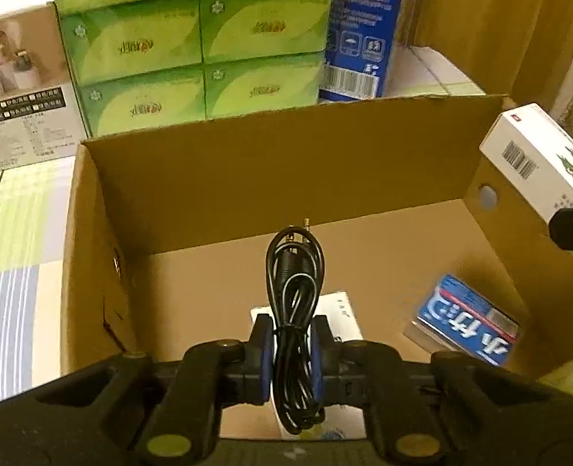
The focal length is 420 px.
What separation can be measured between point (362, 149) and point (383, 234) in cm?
9.1

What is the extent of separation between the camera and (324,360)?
4.01 inches

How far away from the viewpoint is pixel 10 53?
29.5 cm

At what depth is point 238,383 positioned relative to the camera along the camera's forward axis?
0.10 m

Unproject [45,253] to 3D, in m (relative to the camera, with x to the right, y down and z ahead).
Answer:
(-0.213, 0.020, 0.333)

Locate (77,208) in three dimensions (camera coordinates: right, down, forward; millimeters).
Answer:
(-111, -12, 205)

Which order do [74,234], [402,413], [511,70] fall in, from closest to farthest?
1. [402,413]
2. [74,234]
3. [511,70]

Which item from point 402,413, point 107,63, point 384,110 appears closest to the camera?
point 402,413

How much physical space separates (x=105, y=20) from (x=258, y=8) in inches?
5.53

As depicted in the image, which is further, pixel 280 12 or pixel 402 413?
pixel 280 12

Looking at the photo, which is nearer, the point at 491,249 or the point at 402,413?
the point at 402,413

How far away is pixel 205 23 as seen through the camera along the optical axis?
0.35 m

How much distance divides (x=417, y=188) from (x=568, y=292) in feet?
0.52

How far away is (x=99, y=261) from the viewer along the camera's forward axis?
8.99 inches

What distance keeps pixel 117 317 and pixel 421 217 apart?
274mm

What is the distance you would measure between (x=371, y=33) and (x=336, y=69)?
65 mm

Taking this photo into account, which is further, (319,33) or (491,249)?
(319,33)

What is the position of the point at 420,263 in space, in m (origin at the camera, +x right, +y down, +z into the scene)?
(0.113, 0.026, 0.348)

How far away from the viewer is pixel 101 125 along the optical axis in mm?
398

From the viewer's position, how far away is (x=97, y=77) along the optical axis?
0.35 meters

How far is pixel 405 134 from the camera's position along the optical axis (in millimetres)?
303

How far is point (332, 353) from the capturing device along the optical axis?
10.4 cm

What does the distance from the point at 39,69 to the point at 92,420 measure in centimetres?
36.8
